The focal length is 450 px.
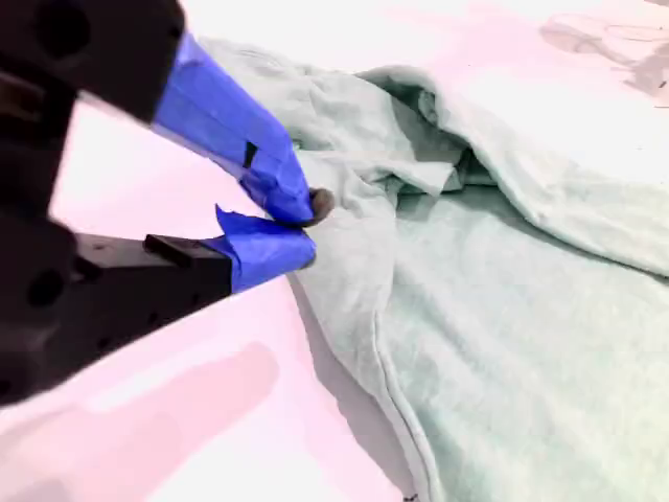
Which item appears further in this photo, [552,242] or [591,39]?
[591,39]

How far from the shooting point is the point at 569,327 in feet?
0.596

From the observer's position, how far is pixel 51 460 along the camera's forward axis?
0.131 metres

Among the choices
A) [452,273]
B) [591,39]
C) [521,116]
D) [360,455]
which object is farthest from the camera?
[591,39]

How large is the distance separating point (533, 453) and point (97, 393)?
0.138 m

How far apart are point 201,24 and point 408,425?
0.398m

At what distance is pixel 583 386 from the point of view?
0.163 metres

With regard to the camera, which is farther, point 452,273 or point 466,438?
point 452,273

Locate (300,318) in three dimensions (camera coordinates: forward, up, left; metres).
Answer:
(0.175, -0.033, 0.022)

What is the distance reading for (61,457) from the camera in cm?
13.2

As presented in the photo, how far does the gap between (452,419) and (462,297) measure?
0.190 ft

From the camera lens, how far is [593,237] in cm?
21.9

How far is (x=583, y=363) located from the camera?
17.0 centimetres

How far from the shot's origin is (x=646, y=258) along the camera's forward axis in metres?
0.211

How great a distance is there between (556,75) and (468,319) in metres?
0.294

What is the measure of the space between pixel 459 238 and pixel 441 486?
0.118 m

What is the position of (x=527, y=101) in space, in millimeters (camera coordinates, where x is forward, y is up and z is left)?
(334, 113, -124)

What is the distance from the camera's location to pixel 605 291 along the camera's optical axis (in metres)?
0.199

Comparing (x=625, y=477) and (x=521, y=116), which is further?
(x=521, y=116)

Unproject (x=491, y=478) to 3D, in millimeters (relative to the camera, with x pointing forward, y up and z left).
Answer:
(134, -76, -39)

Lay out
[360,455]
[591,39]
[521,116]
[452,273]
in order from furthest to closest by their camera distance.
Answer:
[591,39]
[521,116]
[452,273]
[360,455]

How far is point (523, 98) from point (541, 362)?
0.243 meters

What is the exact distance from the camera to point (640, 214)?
0.235 metres
